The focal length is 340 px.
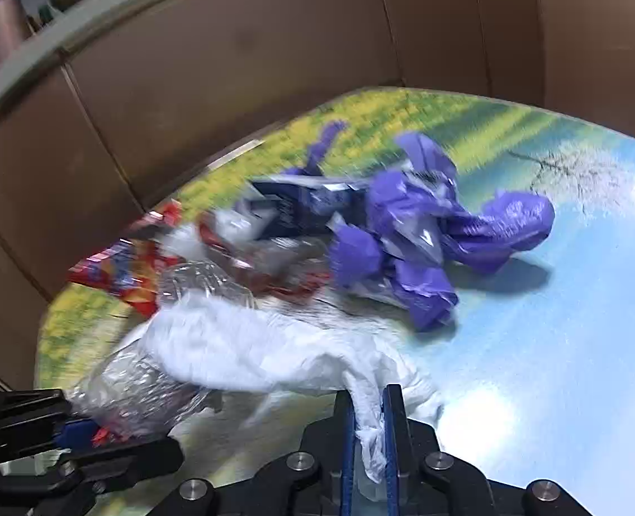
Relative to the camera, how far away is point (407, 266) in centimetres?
14.8

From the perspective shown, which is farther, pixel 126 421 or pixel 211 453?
pixel 211 453

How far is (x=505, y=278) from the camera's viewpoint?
164mm

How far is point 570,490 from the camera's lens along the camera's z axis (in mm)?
79

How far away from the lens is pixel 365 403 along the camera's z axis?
0.10 metres

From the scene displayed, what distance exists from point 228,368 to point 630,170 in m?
0.32

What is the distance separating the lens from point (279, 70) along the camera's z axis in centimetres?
54.5

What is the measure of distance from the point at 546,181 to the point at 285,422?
240 millimetres

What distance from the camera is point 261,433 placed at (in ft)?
0.48

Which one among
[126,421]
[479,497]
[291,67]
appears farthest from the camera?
[291,67]

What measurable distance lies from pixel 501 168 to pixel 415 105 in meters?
0.20

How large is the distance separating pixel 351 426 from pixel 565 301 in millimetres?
128

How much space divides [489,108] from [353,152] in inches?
6.91

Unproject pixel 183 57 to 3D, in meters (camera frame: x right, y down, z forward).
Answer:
(-0.225, -0.325, 0.458)

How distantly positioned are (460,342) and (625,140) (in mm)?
297

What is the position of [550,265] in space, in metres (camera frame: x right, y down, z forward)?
(0.126, 0.001, 0.158)

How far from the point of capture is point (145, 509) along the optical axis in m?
0.13

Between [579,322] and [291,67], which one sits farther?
[291,67]

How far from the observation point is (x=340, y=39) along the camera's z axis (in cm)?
56.0

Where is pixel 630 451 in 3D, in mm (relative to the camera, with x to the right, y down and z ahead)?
(121, 72, 76)

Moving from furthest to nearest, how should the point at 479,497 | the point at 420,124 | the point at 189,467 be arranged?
the point at 420,124, the point at 189,467, the point at 479,497

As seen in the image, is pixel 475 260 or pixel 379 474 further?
pixel 475 260

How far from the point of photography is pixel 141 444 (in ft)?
0.35
